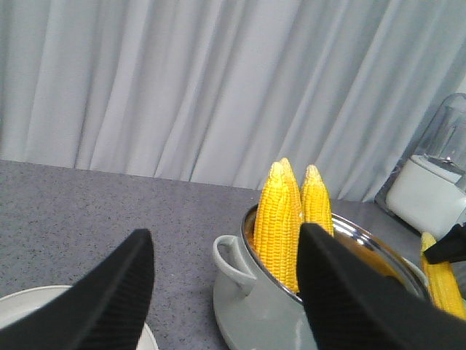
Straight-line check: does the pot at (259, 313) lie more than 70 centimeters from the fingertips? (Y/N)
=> N
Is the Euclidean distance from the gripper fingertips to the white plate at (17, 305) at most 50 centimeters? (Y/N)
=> Y
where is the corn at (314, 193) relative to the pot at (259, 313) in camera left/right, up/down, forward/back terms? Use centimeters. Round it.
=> Right: 9 centimeters, up: 11 centimeters and forward: 14 centimeters
